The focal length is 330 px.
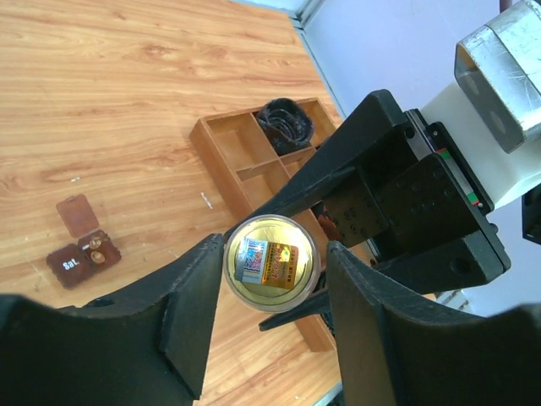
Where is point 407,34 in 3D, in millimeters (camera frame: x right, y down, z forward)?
(267, -350, 666)

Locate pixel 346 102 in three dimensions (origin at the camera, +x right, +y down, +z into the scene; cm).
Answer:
(17.3, -25.3, 80.9)

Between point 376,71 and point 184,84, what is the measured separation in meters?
0.442

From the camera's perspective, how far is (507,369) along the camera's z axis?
3.6 centimetres

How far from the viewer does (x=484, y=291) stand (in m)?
0.661

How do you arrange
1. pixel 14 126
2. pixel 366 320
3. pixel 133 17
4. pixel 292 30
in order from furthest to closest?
1. pixel 292 30
2. pixel 133 17
3. pixel 14 126
4. pixel 366 320

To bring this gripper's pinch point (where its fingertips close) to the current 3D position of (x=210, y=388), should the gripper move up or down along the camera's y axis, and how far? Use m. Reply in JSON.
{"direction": "down", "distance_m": 0.180}

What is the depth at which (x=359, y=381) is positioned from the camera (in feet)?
0.271

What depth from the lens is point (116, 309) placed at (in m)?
0.066

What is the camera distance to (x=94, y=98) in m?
0.421

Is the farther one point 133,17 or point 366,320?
point 133,17

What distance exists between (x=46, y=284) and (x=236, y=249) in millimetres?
278

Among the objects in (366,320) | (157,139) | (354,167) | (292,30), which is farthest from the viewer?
(292,30)

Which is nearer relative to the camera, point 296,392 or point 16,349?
point 16,349

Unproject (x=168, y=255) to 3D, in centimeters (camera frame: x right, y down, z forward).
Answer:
(-12.7, 5.8, 39.1)

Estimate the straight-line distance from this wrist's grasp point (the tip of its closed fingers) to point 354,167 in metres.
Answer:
0.070

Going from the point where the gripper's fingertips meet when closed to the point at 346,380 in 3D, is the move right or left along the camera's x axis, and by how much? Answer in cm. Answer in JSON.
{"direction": "right", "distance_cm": 2.2}

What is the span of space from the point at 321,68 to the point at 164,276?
83.8cm

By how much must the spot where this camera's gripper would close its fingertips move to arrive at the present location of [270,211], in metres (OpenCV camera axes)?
(-0.002, -0.016, 0.038)

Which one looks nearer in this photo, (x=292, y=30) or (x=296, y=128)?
(x=296, y=128)

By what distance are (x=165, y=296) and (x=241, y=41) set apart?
0.651 m

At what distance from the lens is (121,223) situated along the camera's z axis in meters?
0.377

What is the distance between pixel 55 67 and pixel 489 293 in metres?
0.827

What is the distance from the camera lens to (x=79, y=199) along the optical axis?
0.326 meters

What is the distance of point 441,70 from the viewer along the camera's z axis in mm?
632

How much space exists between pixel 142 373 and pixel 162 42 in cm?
56.8

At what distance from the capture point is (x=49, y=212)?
0.342m
